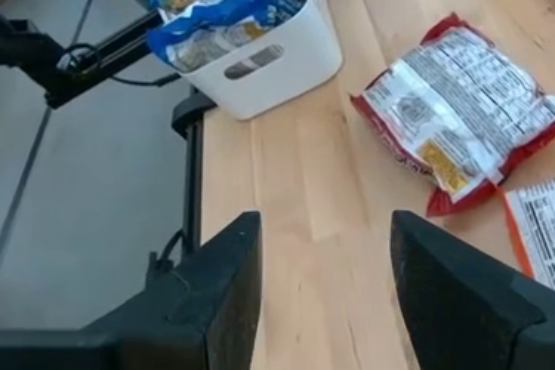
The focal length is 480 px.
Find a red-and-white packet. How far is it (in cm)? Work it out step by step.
Pixel: (466, 113)
Edges: (399, 160), (518, 66)
Size in pixels = √((518 - 399)² + (160 - 66)²) = 152 px
Physical size ≈ 9.4 cm
Distance from the camera = focal length × physical size / size in pixels = 480 × 9.4 / 152 = 29.7 cm
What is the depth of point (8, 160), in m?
2.690
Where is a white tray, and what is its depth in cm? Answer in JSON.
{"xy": [259, 64], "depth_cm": 41.1}
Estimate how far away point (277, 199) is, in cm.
39.4
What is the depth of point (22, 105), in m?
3.057
